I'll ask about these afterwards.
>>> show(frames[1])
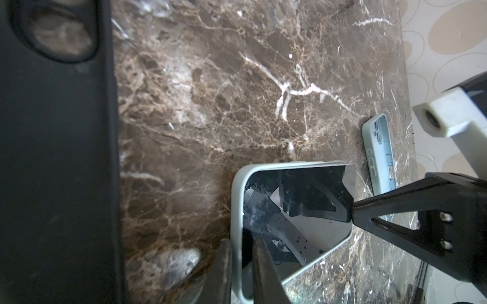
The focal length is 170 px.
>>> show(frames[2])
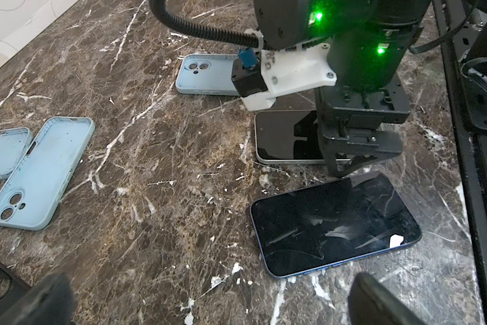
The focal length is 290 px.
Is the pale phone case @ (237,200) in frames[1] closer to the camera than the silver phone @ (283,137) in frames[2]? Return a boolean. true
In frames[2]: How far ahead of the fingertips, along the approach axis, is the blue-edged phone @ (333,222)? 141 mm
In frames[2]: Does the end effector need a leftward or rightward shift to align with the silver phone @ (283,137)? right
